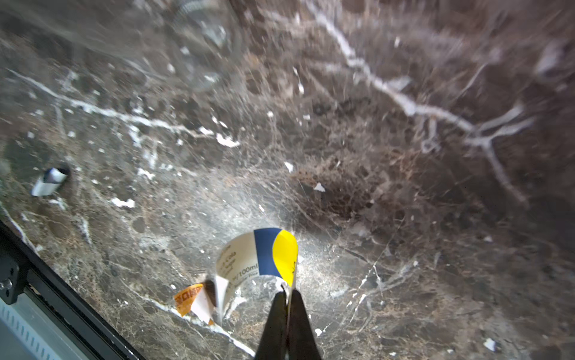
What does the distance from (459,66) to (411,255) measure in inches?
4.56

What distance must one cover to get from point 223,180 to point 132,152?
0.339ft

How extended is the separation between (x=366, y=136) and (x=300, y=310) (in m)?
0.111

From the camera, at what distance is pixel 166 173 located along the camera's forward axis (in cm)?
19.1

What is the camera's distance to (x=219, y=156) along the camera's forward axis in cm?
17.3

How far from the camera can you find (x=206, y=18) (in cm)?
16.3

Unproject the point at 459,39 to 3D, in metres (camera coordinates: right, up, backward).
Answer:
(0.105, 0.081, -0.121)

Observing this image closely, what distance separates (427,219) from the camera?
0.136m

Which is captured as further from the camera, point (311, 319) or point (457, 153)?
point (311, 319)

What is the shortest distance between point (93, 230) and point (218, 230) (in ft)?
0.527

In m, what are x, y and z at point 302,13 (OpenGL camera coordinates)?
(0.013, 0.114, -0.144)

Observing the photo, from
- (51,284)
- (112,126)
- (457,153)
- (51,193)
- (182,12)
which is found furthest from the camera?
(51,284)

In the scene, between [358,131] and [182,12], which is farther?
[182,12]

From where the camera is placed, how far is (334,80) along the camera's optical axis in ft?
0.467

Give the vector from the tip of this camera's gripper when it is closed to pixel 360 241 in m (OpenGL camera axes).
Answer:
(0.055, 0.011, -0.054)

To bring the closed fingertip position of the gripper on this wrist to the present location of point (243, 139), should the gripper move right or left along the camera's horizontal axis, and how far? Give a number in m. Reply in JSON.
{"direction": "left", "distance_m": 0.035}

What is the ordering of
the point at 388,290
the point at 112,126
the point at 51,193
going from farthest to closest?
the point at 51,193, the point at 112,126, the point at 388,290

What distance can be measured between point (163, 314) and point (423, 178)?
0.870 ft

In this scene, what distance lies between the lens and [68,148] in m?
0.222

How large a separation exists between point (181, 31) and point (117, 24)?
0.072 metres

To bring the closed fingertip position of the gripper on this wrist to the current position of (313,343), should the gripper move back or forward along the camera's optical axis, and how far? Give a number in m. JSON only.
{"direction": "back", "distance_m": 0.032}

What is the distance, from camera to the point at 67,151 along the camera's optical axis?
8.77 inches

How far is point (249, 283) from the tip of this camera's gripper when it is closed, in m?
0.095

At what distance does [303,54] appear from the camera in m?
0.146

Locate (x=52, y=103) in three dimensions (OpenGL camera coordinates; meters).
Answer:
(-0.256, 0.084, -0.221)

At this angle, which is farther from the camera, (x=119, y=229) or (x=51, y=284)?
(x=51, y=284)

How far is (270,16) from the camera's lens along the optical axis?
0.150 m
